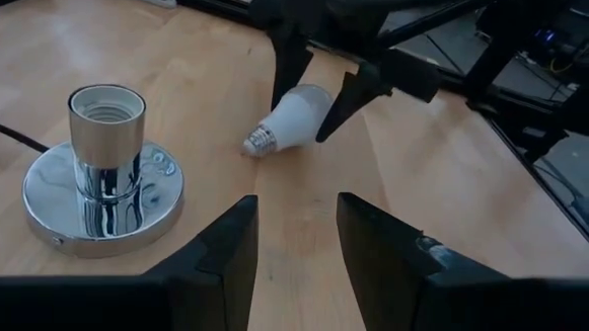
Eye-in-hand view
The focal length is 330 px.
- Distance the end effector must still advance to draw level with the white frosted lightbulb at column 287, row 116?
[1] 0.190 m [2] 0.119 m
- [1] 0.190 m
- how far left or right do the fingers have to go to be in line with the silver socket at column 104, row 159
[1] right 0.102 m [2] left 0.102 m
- [2] left 0.102 m
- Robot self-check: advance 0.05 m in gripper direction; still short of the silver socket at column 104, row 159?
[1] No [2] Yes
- [2] Yes
